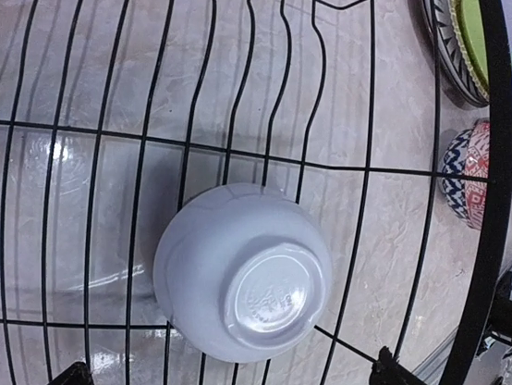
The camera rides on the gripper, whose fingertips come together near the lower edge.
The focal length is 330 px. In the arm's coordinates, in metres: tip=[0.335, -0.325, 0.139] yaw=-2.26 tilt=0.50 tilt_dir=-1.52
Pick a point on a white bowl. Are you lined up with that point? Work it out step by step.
White bowl: pixel (241, 276)
Spot straight below the gripper: (178, 307)
Gap right in the picture ~ 0.028 m
Gap up in the picture ~ 0.016 m
Picture right, in the arm's axes = (cos(yaw), sin(yaw)) = (cos(-2.26), sin(-2.26)) = (-0.636, -0.772)
Picture up, in the arm's axes = (-sin(yaw), cos(yaw)) = (0.772, -0.636)
Move = gap right * picture right + gap up * picture up = 0.028 * (-0.636, -0.772) + 0.016 * (0.772, -0.636) = (-0.005, -0.032) m
Goal = tip + move = (0.335, -0.325) + (-0.005, -0.032) = (0.330, -0.357) m
Length of the move = sqrt((-0.005)**2 + (-0.032)**2) = 0.032 m
Lined up (within 0.02 m)? 0.032 >= 0.02, so no
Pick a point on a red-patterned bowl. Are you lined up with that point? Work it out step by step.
Red-patterned bowl: pixel (478, 151)
Spot straight below the gripper: (178, 307)
Gap right in the picture ~ 0.287 m
Gap up in the picture ~ 0.092 m
Picture right, in the arm's axes = (cos(yaw), sin(yaw)) = (cos(-2.26), sin(-2.26)) = (-0.636, -0.772)
Picture up, in the arm's axes = (-sin(yaw), cos(yaw)) = (0.772, -0.636)
Move = gap right * picture right + gap up * picture up = 0.287 * (-0.636, -0.772) + 0.092 * (0.772, -0.636) = (-0.112, -0.280) m
Goal = tip + move = (0.335, -0.325) + (-0.112, -0.280) = (0.223, -0.605) m
Length of the move = sqrt((-0.112)**2 + (-0.280)**2) = 0.302 m
Lined up (within 0.02 m)? 0.302 >= 0.02, so no
